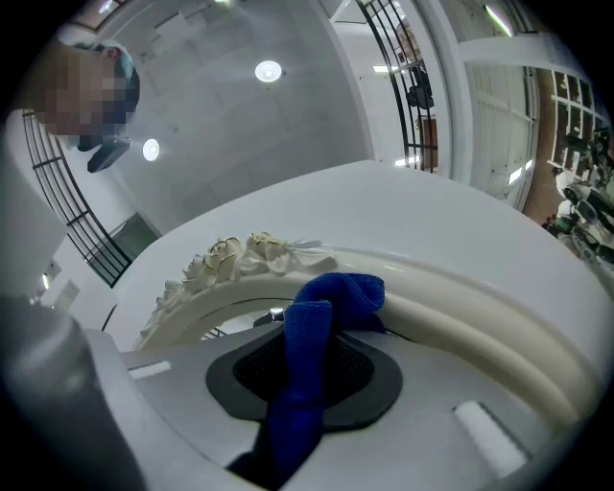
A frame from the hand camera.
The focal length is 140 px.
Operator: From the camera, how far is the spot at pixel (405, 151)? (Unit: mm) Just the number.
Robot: 2155
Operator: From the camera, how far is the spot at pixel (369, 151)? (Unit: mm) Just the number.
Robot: 3160
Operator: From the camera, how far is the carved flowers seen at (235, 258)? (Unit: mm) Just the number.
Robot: 175
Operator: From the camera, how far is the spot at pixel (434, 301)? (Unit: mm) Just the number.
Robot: 71
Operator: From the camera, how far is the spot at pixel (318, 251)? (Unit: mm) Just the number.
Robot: 142
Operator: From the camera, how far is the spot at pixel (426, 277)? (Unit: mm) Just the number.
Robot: 85
